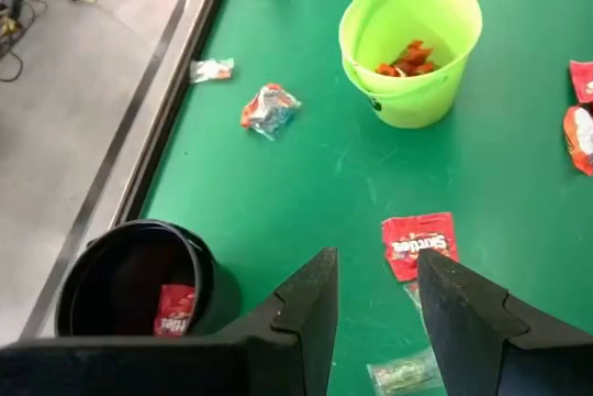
Along the approach direction, how far is the black bowl at pixel (x=114, y=279) past the fingertips? Tell me briefly.
Looks like 23.1 centimetres.

What is the two-direction offset between the gripper axis and the black bowl at pixel (x=114, y=279)? Tell me briefly.
That's 26.2 centimetres left and 15.4 centimetres down.

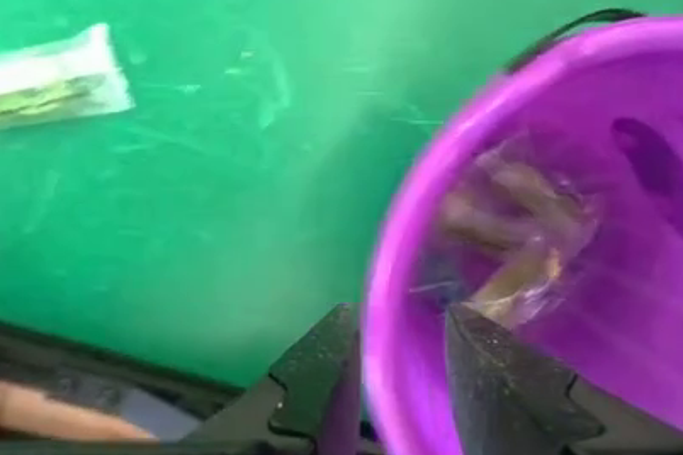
Along the approach direction, how far is the pale twist wrapper at pixel (x=512, y=236) past the fingertips? Tell me briefly.
Looks like 15.0 centimetres.

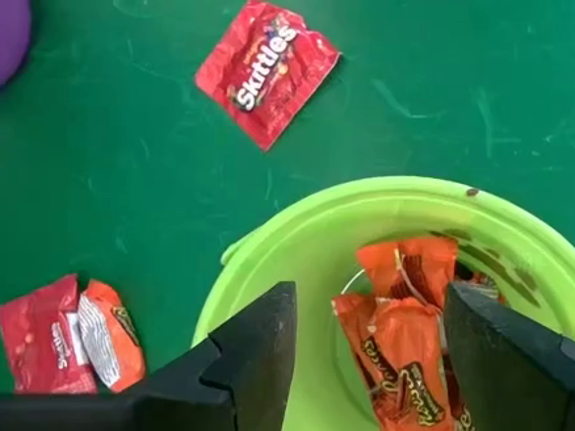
Along the approach direction, how far is the orange-wrapped candy at pixel (x=407, y=355) past the fingertips? Tell me briefly.
Looks like 6.3 centimetres.

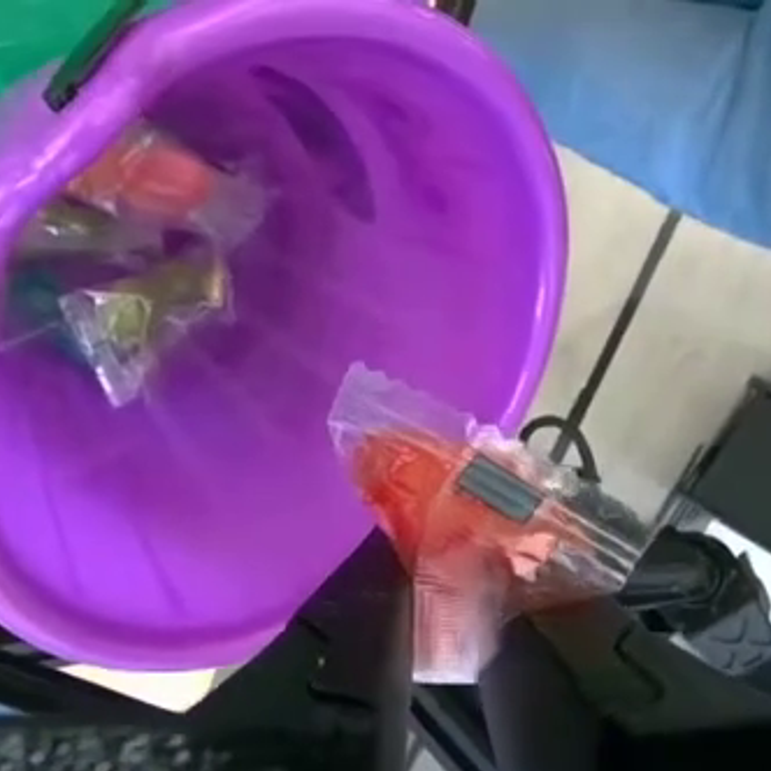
Along the approach direction, how far is the bowl at pixel (x=45, y=584) past the fingertips? Tell me briefly.
Looks like 4.8 centimetres.

